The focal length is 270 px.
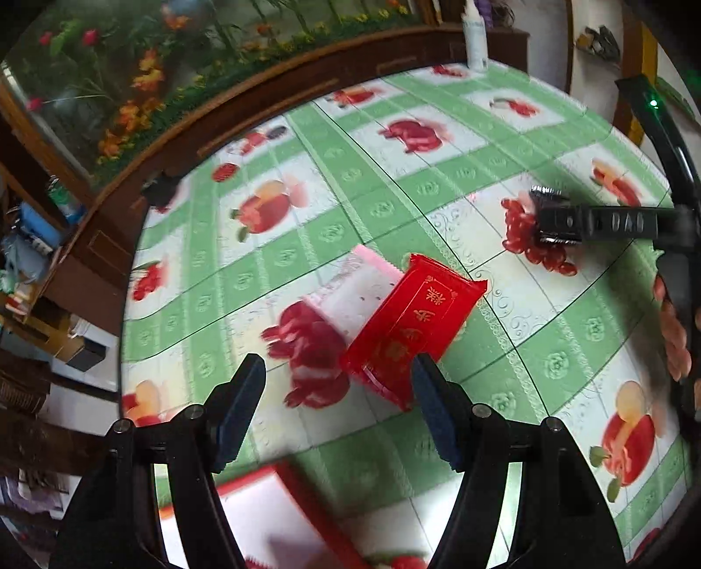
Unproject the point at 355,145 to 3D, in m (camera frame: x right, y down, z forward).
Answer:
(0.023, -0.177, 0.306)

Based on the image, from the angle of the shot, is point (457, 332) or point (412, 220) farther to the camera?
point (412, 220)

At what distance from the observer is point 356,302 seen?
7.49 inches

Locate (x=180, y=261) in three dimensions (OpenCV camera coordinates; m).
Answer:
(-0.199, -0.032, 0.301)

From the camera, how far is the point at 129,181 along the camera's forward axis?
834mm

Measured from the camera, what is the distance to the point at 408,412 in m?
0.158

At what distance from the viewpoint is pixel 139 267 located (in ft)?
1.063

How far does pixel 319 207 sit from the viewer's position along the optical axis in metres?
0.268

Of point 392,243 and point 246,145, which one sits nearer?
point 392,243

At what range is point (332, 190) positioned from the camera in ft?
0.901

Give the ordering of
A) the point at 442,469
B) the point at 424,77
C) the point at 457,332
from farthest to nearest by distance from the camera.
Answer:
1. the point at 424,77
2. the point at 457,332
3. the point at 442,469

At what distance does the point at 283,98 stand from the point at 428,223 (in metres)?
1.002

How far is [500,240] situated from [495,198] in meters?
0.051

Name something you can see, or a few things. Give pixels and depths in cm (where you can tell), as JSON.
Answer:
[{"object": "wooden cabinet", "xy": [272, 100], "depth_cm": 86.4}, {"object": "red snack packet", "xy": [413, 323], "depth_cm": 16.9}, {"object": "white bottle", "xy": [475, 39]}, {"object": "dark packet", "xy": [545, 191], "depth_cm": 18.8}, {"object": "red-rimmed white tray", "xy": [280, 516]}, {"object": "pink-white packet", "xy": [354, 285], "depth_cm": 19.7}]

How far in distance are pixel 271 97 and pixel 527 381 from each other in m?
1.146

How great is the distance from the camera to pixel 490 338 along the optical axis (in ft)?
0.532

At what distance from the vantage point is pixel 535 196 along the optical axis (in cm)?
19.1

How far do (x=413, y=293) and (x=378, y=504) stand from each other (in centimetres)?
14.6
